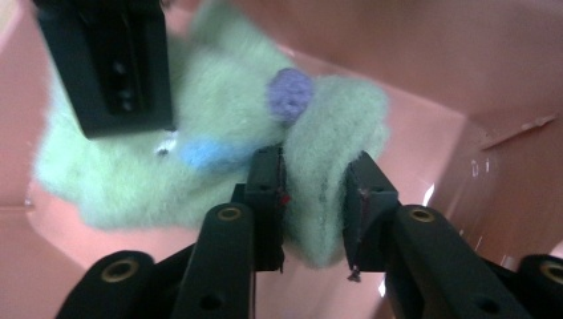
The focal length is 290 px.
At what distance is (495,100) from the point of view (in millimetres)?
120

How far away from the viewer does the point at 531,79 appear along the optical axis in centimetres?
10.0

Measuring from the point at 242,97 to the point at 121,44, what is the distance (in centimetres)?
3.6

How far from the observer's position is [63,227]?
0.598 ft

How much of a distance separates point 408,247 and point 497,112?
101 millimetres

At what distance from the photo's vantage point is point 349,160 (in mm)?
89

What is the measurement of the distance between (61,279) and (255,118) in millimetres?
153

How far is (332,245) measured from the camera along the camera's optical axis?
0.293 ft

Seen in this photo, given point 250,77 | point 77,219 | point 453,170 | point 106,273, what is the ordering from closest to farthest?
point 106,273, point 250,77, point 453,170, point 77,219

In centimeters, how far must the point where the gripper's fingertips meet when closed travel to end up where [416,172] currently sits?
6.3

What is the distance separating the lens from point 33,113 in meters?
0.178

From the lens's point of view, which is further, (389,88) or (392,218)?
(389,88)

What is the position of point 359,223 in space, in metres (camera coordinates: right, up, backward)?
(0.020, -0.017, -0.075)

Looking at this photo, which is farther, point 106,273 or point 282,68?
point 282,68

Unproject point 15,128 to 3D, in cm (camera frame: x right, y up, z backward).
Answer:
(-16.1, 1.9, -17.3)

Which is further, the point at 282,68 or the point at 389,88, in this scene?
the point at 389,88

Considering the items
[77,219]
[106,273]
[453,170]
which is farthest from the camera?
[77,219]

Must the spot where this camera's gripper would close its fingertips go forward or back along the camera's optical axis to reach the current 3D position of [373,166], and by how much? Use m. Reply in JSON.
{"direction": "back", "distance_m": 0.028}

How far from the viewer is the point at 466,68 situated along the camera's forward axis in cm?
11.3

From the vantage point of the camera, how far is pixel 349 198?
0.272 ft

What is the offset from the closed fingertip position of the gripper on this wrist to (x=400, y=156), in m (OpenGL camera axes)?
(0.050, 0.009, -0.031)

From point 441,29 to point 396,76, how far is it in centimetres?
4.1

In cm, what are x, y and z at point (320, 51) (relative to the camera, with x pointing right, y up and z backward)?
(2.1, 5.9, -15.5)

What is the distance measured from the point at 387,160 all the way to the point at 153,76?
0.386 ft

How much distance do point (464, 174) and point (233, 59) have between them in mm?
119

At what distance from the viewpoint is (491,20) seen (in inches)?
3.48

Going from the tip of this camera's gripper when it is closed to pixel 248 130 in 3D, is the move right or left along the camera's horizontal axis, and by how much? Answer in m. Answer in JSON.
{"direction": "left", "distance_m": 0.020}
